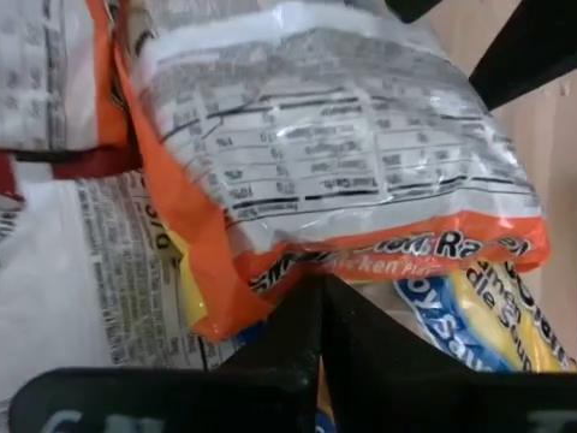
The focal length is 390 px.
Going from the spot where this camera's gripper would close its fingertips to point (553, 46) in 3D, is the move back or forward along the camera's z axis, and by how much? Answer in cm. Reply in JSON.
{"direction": "forward", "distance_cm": 3.2}

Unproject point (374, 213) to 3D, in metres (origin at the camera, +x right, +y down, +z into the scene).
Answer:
(0.021, -0.001, 0.094)

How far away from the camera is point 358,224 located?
0.093m

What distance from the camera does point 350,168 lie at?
9.4cm

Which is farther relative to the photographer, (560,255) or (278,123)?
(560,255)

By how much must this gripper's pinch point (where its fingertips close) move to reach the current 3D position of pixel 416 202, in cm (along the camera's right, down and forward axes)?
(2.5, -2.4, -0.9)

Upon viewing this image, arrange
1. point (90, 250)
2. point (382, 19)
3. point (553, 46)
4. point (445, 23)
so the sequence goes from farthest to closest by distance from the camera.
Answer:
point (445, 23)
point (553, 46)
point (382, 19)
point (90, 250)

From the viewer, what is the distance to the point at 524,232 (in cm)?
12.0

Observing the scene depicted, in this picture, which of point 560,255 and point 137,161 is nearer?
point 137,161

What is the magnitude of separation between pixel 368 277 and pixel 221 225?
47mm

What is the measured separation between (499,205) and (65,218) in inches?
4.54

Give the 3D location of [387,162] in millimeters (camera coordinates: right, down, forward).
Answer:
(25, -13, 99)

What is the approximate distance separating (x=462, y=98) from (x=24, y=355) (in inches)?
5.25

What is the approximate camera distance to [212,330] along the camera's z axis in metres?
0.088

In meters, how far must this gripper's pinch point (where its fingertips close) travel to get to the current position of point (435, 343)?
0.045

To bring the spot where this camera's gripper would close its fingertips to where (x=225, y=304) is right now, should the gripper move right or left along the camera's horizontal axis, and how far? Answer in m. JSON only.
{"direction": "left", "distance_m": 0.022}

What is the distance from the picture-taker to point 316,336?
0.070 metres

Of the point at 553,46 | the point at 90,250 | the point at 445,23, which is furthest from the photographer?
the point at 445,23

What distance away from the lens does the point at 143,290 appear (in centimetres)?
8.7

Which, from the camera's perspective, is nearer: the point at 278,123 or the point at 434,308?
the point at 278,123

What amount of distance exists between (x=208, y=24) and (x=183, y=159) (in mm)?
37

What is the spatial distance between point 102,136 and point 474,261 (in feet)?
0.384

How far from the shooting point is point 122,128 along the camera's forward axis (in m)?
0.096

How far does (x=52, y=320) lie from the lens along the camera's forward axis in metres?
0.080

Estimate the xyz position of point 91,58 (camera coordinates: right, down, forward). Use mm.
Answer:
(-48, -38, 93)

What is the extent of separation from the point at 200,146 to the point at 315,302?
4.3 cm

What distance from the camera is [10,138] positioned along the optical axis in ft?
0.279
